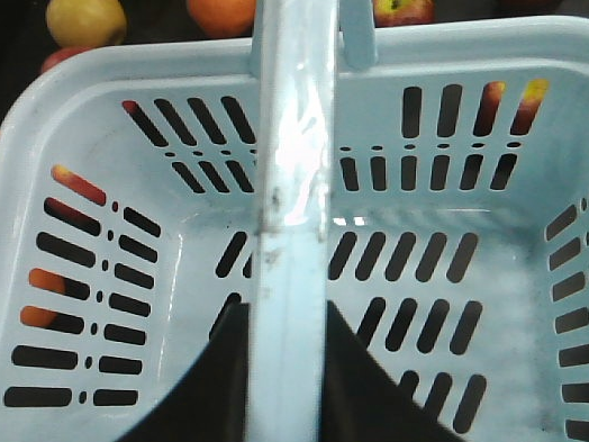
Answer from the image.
<question>Nearer to camera: the spot at pixel column 143, row 36, or the spot at pixel column 573, row 34?</question>
<answer>the spot at pixel column 573, row 34</answer>
<question>Nearer to camera: the spot at pixel column 108, row 146, or the spot at pixel column 399, row 47?</question>
<answer>the spot at pixel column 399, row 47</answer>
<question>Nearer to camera: the spot at pixel column 472, row 415, or the spot at pixel column 342, row 229?</question>
<answer>the spot at pixel column 472, row 415</answer>
<question>What is the depth value of the spot at pixel column 396, row 92, in cm?</question>
<answer>24.0 cm</answer>
<question>What distance separates the spot at pixel column 342, row 229 from the spot at pixel column 396, row 92, in cm?</question>
<answer>13.6 cm</answer>
<question>What is the Euclidean distance between the spot at pixel column 108, row 146 and the spot at pixel column 573, row 34, in cm?</question>
<answer>21.5 cm</answer>
